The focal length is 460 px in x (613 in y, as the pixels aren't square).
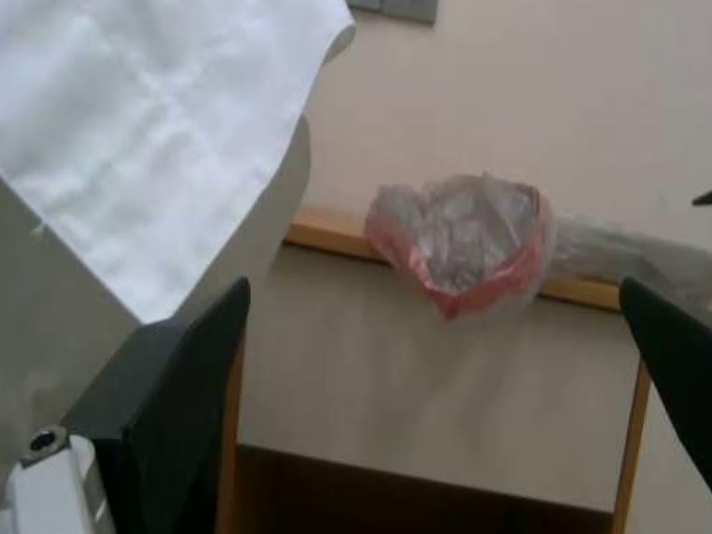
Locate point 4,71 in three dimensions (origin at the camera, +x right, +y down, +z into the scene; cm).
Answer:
(-10.0, -4.2, 13.9)

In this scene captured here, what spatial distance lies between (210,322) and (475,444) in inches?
14.46

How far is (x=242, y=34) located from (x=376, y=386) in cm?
30.5

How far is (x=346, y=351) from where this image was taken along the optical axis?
42.5 centimetres

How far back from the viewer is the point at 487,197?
390 millimetres

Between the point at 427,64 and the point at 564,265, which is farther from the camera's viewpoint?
the point at 427,64

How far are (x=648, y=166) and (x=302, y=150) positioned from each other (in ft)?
2.25

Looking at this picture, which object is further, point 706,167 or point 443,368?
point 706,167

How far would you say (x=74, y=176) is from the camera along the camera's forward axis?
14.4 centimetres

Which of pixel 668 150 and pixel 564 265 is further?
pixel 668 150

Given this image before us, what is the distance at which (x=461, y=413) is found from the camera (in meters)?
0.42

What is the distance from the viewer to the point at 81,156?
0.14 meters

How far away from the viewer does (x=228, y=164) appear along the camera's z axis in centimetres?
15.1

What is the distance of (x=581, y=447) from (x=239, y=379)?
0.33m

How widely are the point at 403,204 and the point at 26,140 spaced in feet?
0.89

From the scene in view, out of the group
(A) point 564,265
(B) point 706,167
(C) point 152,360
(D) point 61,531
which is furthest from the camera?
(B) point 706,167

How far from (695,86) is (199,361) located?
84.7 cm

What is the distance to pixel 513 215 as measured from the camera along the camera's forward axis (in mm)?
365

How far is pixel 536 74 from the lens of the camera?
0.71 m

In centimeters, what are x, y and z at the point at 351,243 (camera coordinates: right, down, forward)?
(-0.4, -1.5, 40.0)

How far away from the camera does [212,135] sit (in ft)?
0.50

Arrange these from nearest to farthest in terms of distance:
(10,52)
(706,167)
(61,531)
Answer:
(61,531)
(10,52)
(706,167)

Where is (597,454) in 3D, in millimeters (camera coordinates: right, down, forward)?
(227, 133, 415)
